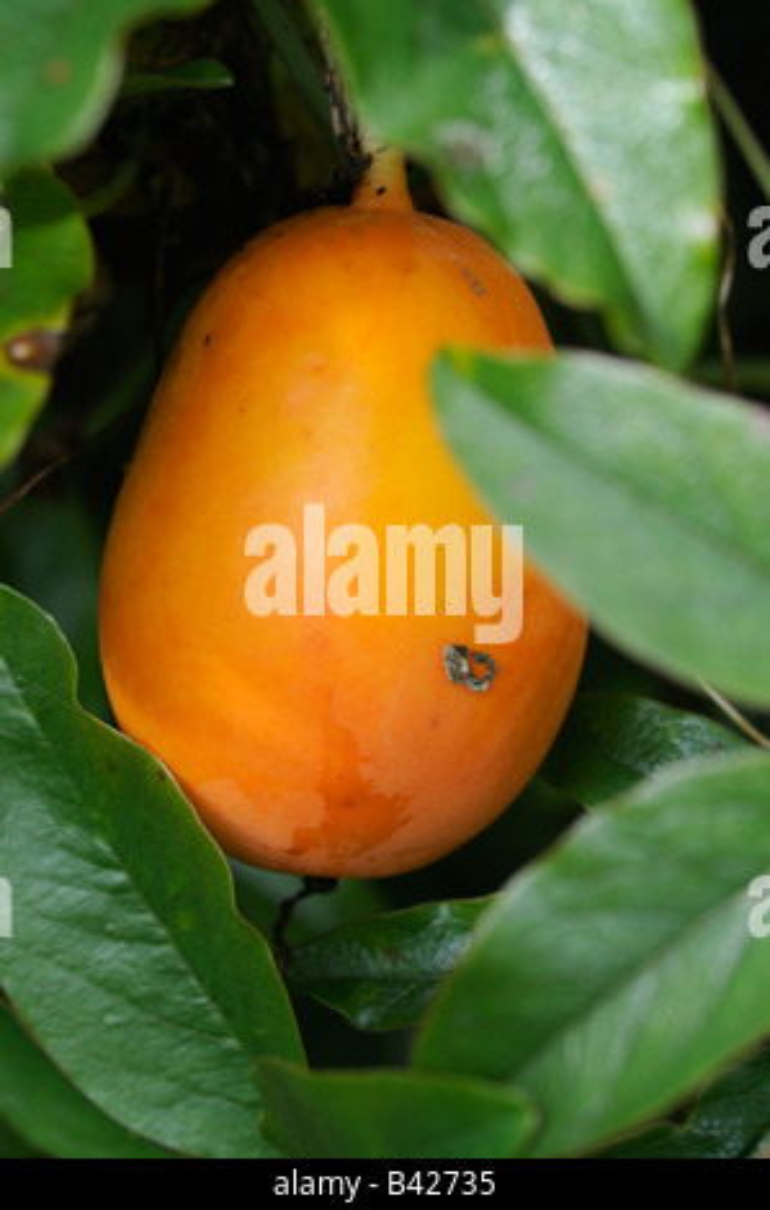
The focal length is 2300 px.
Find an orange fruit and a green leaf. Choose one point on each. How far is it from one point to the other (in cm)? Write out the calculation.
Orange fruit: at (374, 464), depth ≈ 20.2 cm
Green leaf: at (392, 1113), depth ≈ 18.2 cm
Difference across the image ≈ 5.3 cm
Depth difference = 20.2 − 18.2 = 2.0 cm
Total distance = √(difference across the image² + depth difference²) = √(5.3² + 2.0²) = 5.7 cm
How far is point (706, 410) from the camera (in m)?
0.170
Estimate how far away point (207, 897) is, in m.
0.211
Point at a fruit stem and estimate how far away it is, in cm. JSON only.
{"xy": [382, 178], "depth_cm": 22.1}
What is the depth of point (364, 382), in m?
0.204
